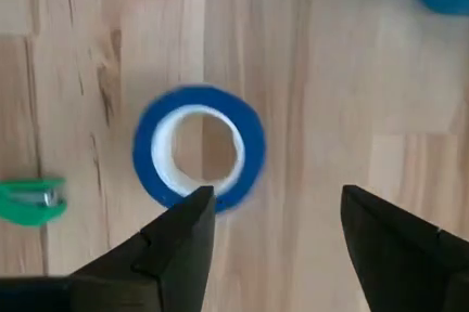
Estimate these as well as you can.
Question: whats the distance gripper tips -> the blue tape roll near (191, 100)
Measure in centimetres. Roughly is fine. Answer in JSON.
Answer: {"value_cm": 7}

